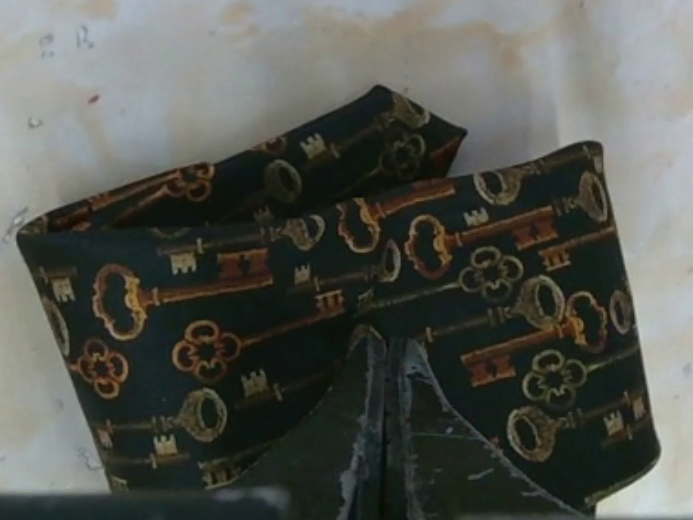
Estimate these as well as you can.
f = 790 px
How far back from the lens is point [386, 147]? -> Point [386, 147] has a depth from the camera of 17.1 cm.
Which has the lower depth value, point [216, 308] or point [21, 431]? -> Of the two, point [216, 308] and point [21, 431], the one nearest the camera is point [216, 308].
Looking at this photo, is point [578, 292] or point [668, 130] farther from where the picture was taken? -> Seen from the camera, of point [578, 292] and point [668, 130] the further one is point [668, 130].
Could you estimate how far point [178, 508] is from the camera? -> Point [178, 508] has a depth from the camera of 3.4 cm.
